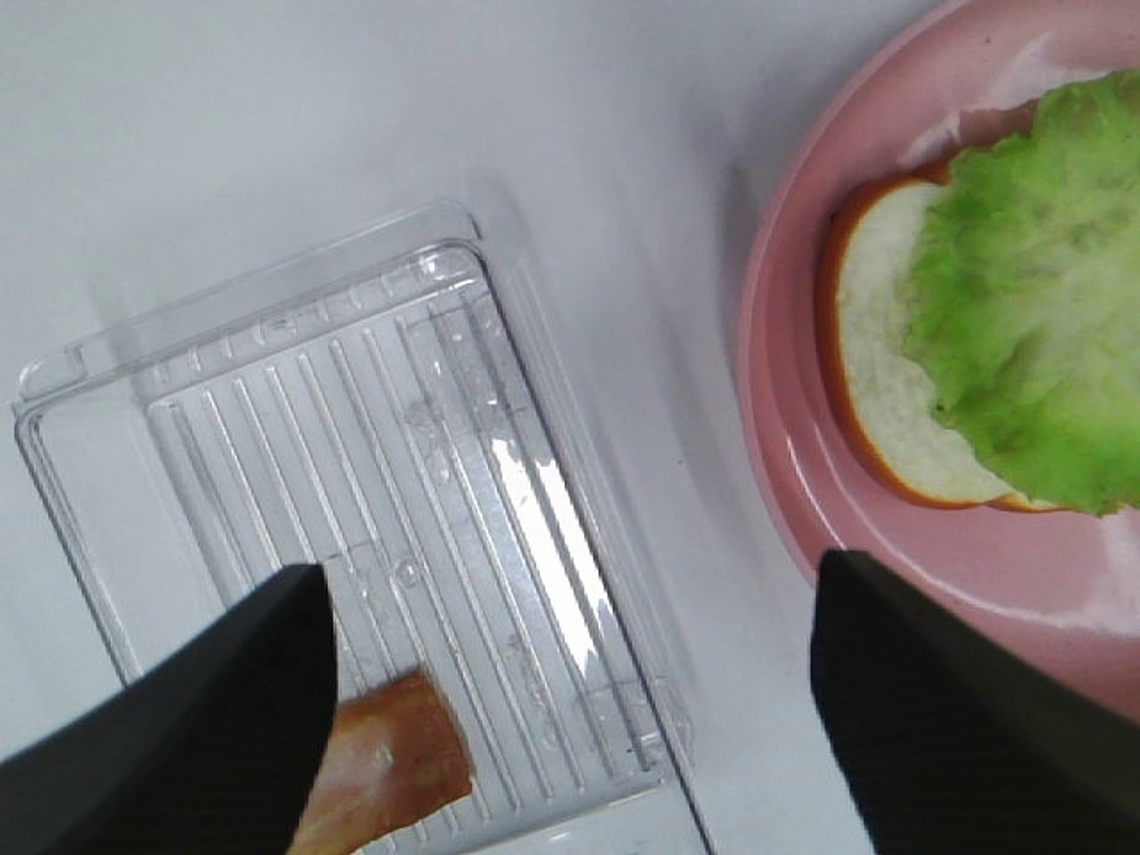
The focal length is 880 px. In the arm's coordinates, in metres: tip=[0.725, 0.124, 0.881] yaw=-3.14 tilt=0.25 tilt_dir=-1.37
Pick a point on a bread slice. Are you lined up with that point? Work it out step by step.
Bread slice: pixel (880, 392)
Going straight down, the gripper lands at: (581, 431)
Gap right in the image: about 0.084 m
Gap up in the image: about 0.017 m
Image right, in the arm's axes = (cos(yaw), sin(yaw)) = (cos(-3.14), sin(-3.14)) = (-1.000, -0.002)
Image up, in the arm's axes = (-sin(yaw), cos(yaw)) = (0.002, -1.000)
Move = gap right * image right + gap up * image up = 0.084 * (-1.000, -0.002) + 0.017 * (0.002, -1.000) = (-0.084, -0.017) m
New position = tip + move = (0.725, 0.124) + (-0.084, -0.017) = (0.641, 0.107) m
Length of the move = sqrt((-0.084)^2 + (-0.017)^2) = 0.086 m
Lined up (within 0.02 m)? 0.086 >= 0.02, so no
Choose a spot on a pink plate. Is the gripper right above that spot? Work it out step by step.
Pink plate: pixel (1046, 583)
Going straight down, the gripper lands at: (581, 431)
Gap right in the image: about 0.141 m
Gap up in the image: about -0.041 m
Image right, in the arm's axes = (cos(yaw), sin(yaw)) = (cos(-3.14), sin(-3.14)) = (-1.000, -0.002)
Image up, in the arm's axes = (-sin(yaw), cos(yaw)) = (0.002, -1.000)
Move = gap right * image right + gap up * image up = 0.141 * (-1.000, -0.002) + (-0.041) * (0.002, -1.000) = (-0.141, 0.041) m
New position = tip + move = (0.725, 0.124) + (-0.141, 0.041) = (0.584, 0.165) m
Length of the move = sqrt((-0.141)^2 + 0.041^2) = 0.147 m
Lined up (within 0.02 m)? 0.147 >= 0.02, so no
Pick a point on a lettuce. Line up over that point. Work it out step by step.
Lettuce: pixel (1023, 284)
Going straight down, the gripper lands at: (581, 431)
Gap right in the image: about 0.117 m
Gap up in the image: about 0.048 m
Image right, in the arm's axes = (cos(yaw), sin(yaw)) = (cos(-3.14), sin(-3.14)) = (-1.000, -0.002)
Image up, in the arm's axes = (-sin(yaw), cos(yaw)) = (0.002, -1.000)
Move = gap right * image right + gap up * image up = 0.117 * (-1.000, -0.002) + 0.048 * (0.002, -1.000) = (-0.117, -0.048) m
New position = tip + move = (0.725, 0.124) + (-0.117, -0.048) = (0.608, 0.076) m
Length of the move = sqrt((-0.117)^2 + (-0.048)^2) = 0.126 m
Already lined up (within 0.02 m)? 0.126 >= 0.02, so no
